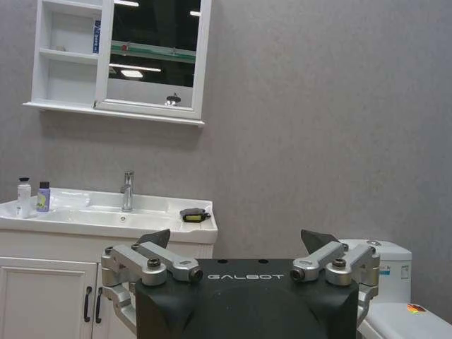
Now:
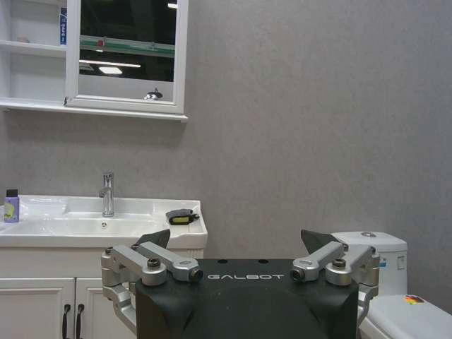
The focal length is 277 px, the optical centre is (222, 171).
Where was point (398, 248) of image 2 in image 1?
[403, 258]
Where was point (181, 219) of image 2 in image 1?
[194, 217]
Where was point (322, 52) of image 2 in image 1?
[335, 65]
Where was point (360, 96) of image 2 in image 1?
[371, 108]
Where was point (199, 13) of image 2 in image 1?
[219, 26]
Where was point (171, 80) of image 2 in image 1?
[190, 85]
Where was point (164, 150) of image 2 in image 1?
[181, 152]
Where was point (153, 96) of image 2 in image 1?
[173, 102]
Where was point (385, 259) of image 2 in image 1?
[389, 267]
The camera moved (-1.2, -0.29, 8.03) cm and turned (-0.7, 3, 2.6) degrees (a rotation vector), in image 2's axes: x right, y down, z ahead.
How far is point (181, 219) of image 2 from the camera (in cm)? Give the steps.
In image 1: (194, 217)
Lens distortion: small
Corrected for the turn = (194, 217) rotated by (0.7, -3, -2.6) degrees = (181, 215)
Disparity in y = 215 - 219 = -4 px, too small to triangulate
Depth by eye ≈ 108.7 cm
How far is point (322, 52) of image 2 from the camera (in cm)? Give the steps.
In image 1: (335, 65)
Lens distortion: small
Corrected for the turn = (335, 65) rotated by (0.7, -3, -2.6) degrees = (314, 59)
Disparity in x = 314 - 322 = -8 px, too small to triangulate
Depth by eye ≈ 131.8 cm
